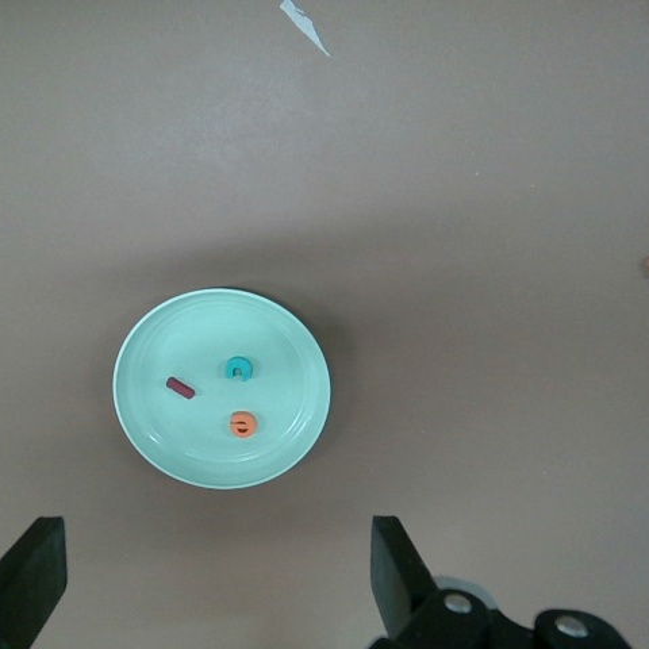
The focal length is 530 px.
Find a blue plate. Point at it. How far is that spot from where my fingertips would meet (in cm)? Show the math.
Where the fingertips would meet: pixel (220, 528), depth ≈ 16.4 cm
Blue plate: pixel (187, 338), depth ≈ 48.3 cm
Forward = object depth − fingertip depth = 48.3 − 16.4 = 31.9 cm
Right of the fingertips ≈ -5.0 cm
Down from the fingertips ≈ -5.5 cm
Straight-line distance = √(forward² + right² + down²) = √(31.9² + (-5.0)² + (-5.5)²) = 32.8 cm
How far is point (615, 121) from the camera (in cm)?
43.0
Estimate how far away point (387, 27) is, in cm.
41.3
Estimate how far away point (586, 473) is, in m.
0.525
